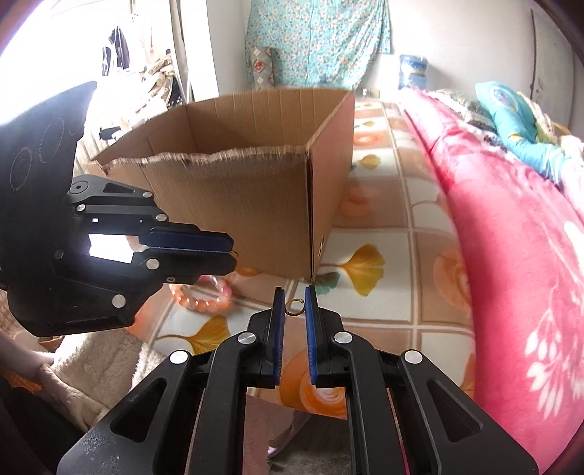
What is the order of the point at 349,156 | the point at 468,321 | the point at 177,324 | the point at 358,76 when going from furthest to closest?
1. the point at 358,76
2. the point at 349,156
3. the point at 177,324
4. the point at 468,321

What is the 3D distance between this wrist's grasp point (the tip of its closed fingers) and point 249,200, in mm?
68

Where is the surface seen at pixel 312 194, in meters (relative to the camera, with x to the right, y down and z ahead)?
(0.008, -0.025, 0.118)

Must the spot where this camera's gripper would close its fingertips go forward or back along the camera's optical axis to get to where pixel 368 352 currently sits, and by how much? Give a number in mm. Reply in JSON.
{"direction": "back", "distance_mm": 60}

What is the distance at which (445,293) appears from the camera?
14.9cm

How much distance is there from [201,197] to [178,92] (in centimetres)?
215.6

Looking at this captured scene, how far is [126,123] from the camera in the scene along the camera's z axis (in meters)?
1.140

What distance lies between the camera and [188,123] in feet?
1.014

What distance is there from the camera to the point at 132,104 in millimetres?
1379

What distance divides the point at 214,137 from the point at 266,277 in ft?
0.847

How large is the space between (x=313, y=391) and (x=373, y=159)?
0.293 metres

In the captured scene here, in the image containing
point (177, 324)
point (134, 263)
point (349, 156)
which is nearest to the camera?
point (134, 263)

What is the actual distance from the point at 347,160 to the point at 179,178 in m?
0.178

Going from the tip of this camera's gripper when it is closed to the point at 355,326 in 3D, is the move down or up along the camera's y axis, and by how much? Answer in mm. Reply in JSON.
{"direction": "down", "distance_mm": 24}

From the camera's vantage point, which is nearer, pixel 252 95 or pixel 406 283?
pixel 406 283

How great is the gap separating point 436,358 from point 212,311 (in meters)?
0.173

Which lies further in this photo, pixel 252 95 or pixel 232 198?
pixel 252 95

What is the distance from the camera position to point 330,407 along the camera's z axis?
0.359ft

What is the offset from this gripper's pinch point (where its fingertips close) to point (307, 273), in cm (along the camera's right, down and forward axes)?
(0.6, -1.2, 3.8)

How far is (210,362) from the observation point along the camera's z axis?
0.070 metres

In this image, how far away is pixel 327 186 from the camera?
0.155 metres

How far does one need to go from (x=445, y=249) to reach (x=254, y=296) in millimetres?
177

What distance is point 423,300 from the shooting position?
5.90 inches

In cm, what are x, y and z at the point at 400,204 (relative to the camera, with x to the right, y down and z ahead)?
(11.2, -4.0, 22.8)

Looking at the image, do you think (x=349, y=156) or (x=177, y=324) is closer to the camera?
(x=177, y=324)

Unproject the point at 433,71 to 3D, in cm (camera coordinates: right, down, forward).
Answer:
(114.1, -142.3, 122.7)

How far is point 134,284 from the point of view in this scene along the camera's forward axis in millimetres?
101
